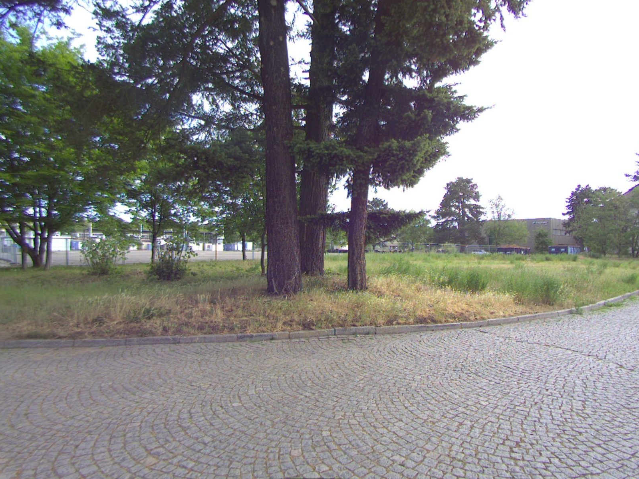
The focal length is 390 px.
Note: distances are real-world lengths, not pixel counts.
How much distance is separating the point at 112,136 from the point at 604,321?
41.2 feet

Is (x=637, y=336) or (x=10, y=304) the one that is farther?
(x=10, y=304)

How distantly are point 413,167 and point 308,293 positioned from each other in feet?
11.5

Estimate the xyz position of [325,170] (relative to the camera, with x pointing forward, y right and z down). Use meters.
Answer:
(8.91, 0.13, -1.50)

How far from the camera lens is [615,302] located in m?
12.1

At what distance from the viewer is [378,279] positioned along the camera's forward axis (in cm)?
1154

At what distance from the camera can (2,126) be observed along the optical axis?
55.1 ft

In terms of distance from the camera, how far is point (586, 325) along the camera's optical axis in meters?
7.91

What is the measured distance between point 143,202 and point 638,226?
61.5m

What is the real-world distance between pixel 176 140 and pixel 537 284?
394 inches

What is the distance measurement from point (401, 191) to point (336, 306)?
3.95 meters

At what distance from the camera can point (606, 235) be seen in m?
56.8

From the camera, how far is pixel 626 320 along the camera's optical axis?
8.86 meters

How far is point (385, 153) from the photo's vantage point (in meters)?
8.09

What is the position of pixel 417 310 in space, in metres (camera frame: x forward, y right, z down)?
(8.60, 2.15, 1.48)

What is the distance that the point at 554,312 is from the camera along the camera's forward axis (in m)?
9.96

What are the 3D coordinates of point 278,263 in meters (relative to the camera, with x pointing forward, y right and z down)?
(8.71, -0.92, 0.51)

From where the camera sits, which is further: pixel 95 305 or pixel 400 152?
pixel 95 305

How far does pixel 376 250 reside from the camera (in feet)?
143

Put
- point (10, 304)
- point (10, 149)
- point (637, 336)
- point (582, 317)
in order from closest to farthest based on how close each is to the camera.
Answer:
point (637, 336) < point (10, 304) < point (582, 317) < point (10, 149)

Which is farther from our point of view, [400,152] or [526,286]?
[526,286]

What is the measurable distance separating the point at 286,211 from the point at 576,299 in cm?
879

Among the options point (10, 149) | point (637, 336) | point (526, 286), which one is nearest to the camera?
point (637, 336)
